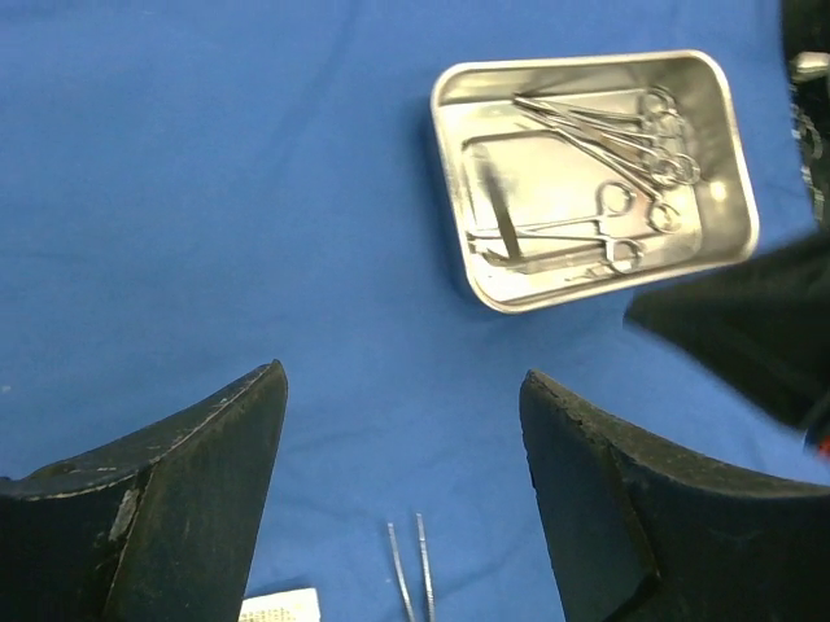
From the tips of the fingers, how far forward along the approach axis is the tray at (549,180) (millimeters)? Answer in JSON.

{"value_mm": 237}

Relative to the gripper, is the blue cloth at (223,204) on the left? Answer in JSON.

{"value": true}

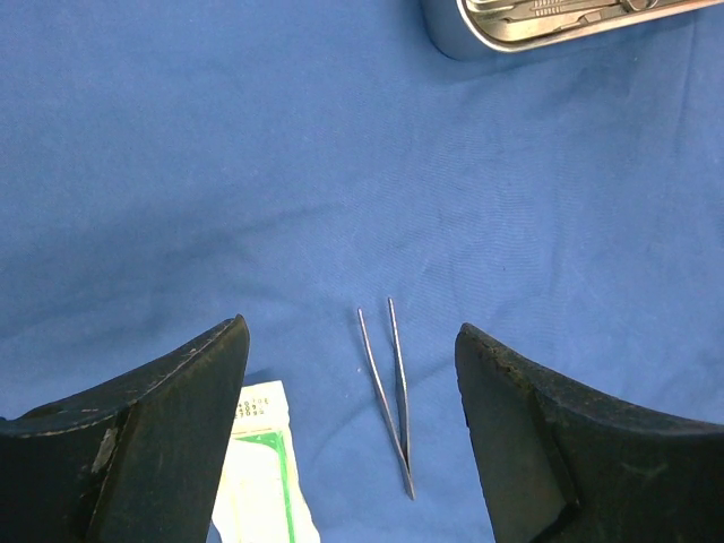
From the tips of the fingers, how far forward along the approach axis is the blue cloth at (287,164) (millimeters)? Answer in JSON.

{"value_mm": 111}

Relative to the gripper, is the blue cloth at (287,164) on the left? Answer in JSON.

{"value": true}

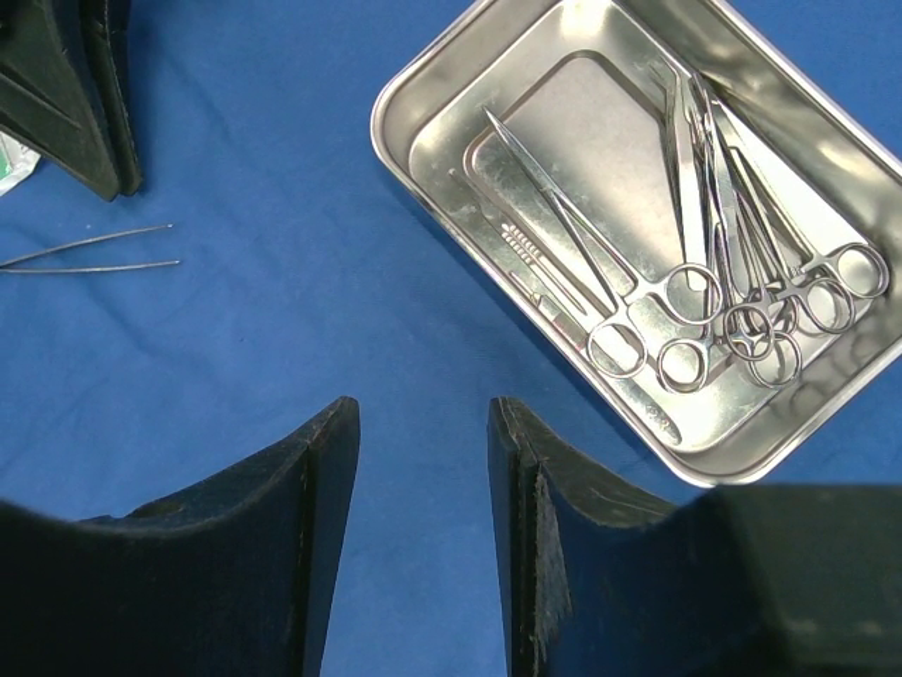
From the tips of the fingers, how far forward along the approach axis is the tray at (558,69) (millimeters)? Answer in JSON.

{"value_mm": 213}

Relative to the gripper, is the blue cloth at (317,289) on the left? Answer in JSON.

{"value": true}

